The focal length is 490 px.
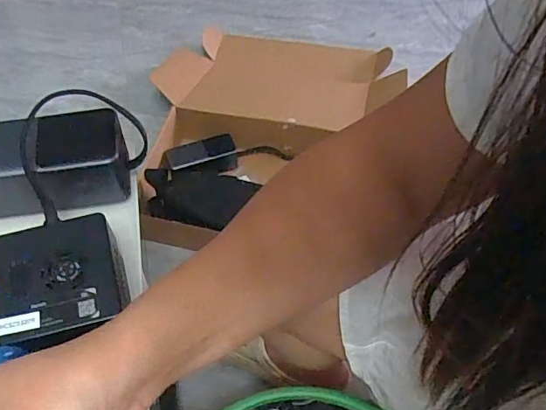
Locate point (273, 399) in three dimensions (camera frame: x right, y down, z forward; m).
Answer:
(0.000, 0.184, 0.445)

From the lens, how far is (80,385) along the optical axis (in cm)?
18.4

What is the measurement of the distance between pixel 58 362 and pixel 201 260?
0.084m

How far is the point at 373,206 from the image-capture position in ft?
0.944

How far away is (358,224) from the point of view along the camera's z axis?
28.1 centimetres

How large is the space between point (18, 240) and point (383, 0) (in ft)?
3.731

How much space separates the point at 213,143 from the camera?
2.973 ft

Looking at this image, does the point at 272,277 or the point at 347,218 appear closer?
the point at 272,277

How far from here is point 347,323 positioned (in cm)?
33.3

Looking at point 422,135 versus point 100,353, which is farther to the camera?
point 422,135

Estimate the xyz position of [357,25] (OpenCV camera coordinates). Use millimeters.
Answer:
(178, -388, 1183)

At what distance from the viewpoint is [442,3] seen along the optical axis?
1.217 metres

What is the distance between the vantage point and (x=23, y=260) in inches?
11.01

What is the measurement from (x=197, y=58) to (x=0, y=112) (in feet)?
1.444

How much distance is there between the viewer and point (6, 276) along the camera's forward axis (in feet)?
0.894

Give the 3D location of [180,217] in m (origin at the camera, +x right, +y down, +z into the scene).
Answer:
(-0.157, 0.022, 0.804)

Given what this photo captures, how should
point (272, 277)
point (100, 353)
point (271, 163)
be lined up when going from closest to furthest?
point (100, 353) → point (272, 277) → point (271, 163)

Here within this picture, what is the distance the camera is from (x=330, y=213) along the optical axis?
28.5cm

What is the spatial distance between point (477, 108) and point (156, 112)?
0.833 metres

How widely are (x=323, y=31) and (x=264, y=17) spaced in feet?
0.449

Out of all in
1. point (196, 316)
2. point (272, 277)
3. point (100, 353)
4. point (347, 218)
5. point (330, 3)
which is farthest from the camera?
point (330, 3)

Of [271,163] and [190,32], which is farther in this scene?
[190,32]

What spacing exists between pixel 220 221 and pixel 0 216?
19.29 inches
